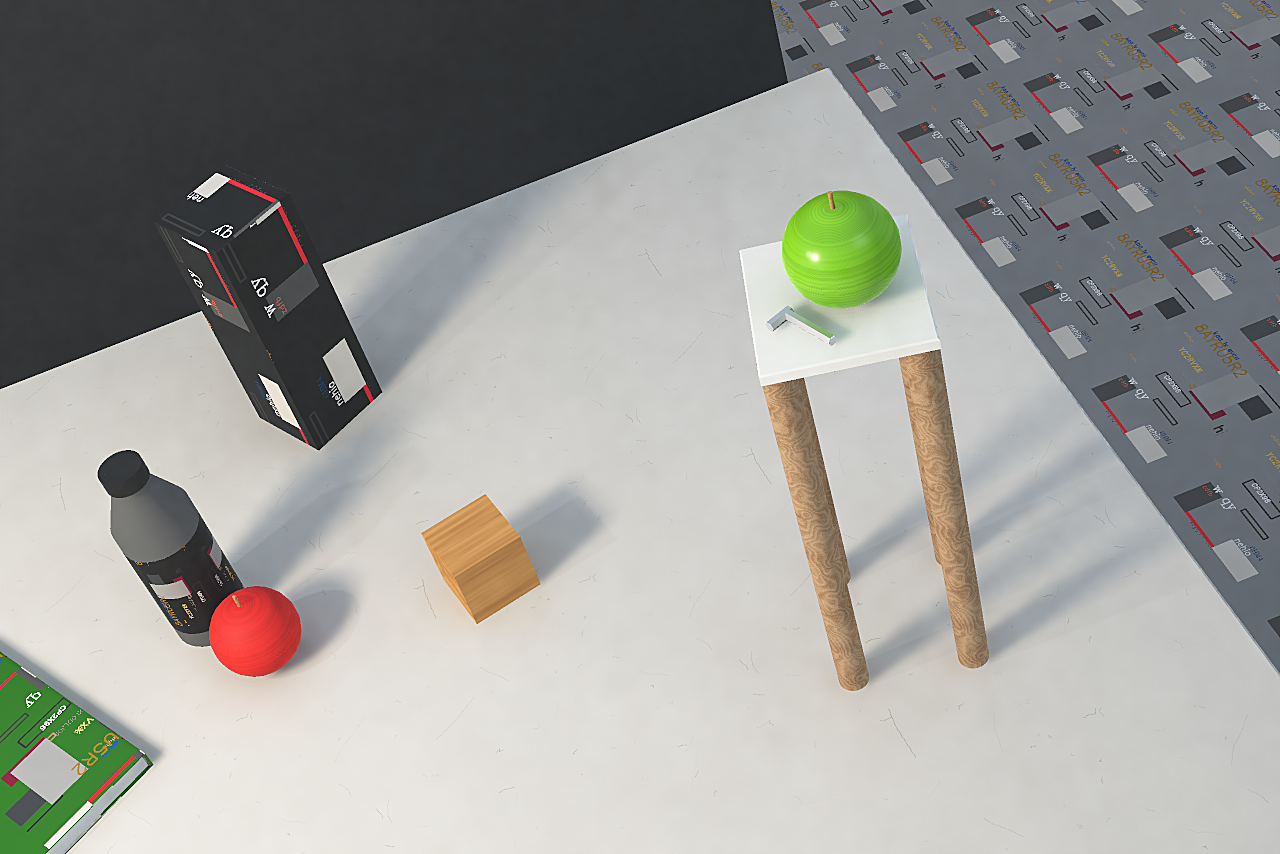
(1) Say the depth of the box @ (x=270, y=305).
A. 27 feet
B. 14 feet
C. 4 feet
D. 8 feet
Solution: C
(2) Depth difference? pixel (x=197, y=334) vs. the hex key @ (x=800, y=323).
A. 2 feet
B. 1 foot
Solution: A
(3) Quick check: how far is the block @ (x=481, y=558) from the hex key @ (x=800, y=323)? A rough figure will do.
Solution: 1 foot
